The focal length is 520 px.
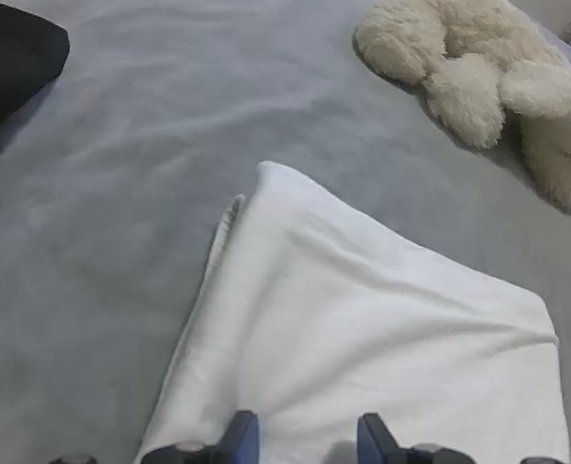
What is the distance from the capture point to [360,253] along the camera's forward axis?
0.199m

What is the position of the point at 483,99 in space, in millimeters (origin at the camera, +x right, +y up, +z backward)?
(154, 108, -381)

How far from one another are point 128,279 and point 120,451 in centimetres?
6.6

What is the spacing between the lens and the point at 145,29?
313 millimetres

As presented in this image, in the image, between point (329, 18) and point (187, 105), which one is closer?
point (187, 105)

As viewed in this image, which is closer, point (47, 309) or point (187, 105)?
point (47, 309)

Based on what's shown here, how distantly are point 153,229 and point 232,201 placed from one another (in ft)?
0.133

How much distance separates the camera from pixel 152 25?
0.319 metres

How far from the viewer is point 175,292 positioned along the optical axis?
7.47 inches

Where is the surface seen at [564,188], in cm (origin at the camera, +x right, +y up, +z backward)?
(23.9, 4.4, -40.3)

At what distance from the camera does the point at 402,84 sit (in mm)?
420

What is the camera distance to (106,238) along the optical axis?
194 millimetres

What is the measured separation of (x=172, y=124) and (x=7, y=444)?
0.173 m

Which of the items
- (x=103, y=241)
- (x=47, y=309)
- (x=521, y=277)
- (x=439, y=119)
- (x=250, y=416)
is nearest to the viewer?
(x=250, y=416)

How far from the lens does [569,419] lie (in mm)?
236

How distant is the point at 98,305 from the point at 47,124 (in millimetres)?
102

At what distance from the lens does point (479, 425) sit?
0.178m

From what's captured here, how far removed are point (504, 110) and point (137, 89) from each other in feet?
0.964

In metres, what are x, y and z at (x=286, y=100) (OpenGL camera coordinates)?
(0.000, 0.082, -0.314)

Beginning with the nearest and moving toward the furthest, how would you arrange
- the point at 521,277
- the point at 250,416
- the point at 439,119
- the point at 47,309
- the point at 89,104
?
the point at 250,416
the point at 47,309
the point at 89,104
the point at 521,277
the point at 439,119

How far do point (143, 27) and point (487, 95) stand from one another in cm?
26.2

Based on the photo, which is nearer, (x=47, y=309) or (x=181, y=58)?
(x=47, y=309)

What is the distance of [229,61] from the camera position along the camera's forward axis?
12.70 inches
